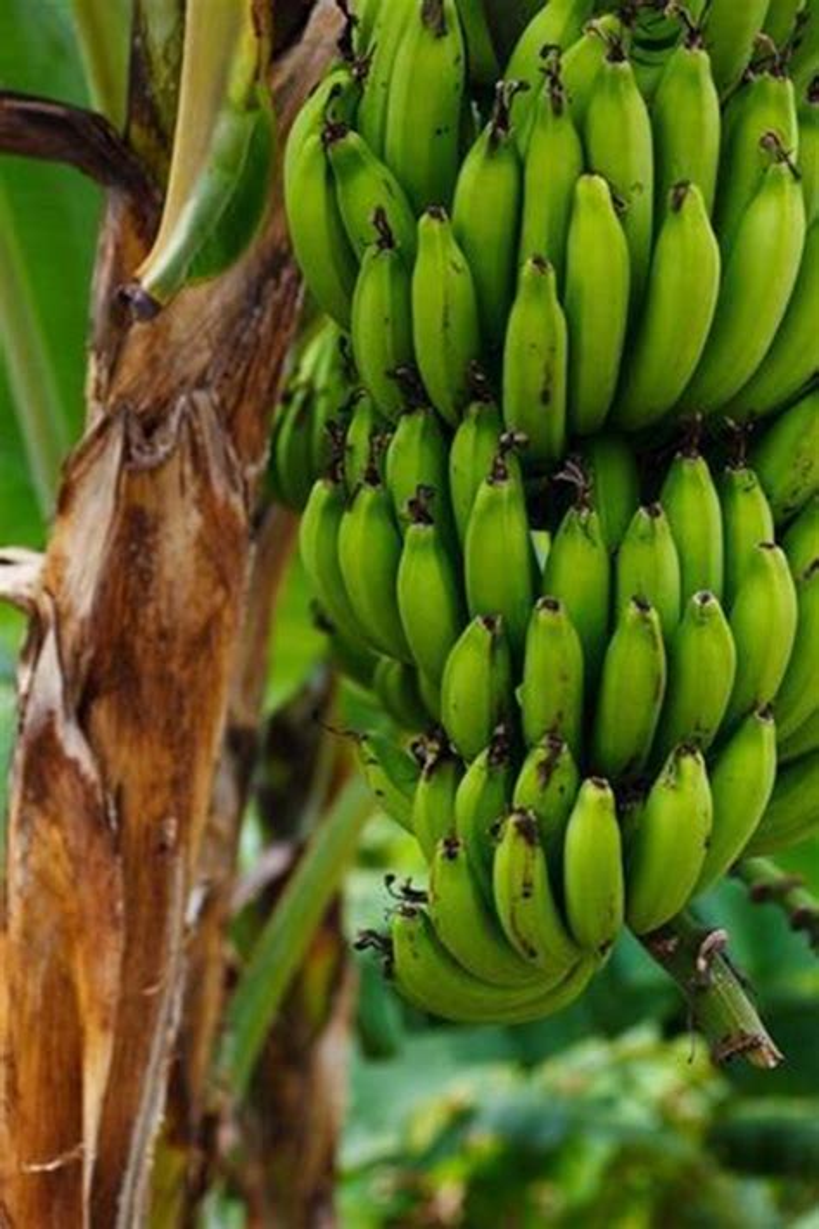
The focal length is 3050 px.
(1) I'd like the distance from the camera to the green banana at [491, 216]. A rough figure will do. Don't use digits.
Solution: one hundred seventy-seven centimetres
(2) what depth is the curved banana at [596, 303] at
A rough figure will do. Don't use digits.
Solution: one hundred seventy-five centimetres
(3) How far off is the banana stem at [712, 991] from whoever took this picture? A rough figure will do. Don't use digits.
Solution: one hundred seventy-five centimetres
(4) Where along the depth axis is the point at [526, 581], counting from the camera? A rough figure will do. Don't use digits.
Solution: one hundred seventy-six centimetres
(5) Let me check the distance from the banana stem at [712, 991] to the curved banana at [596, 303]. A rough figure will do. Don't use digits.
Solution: forty centimetres
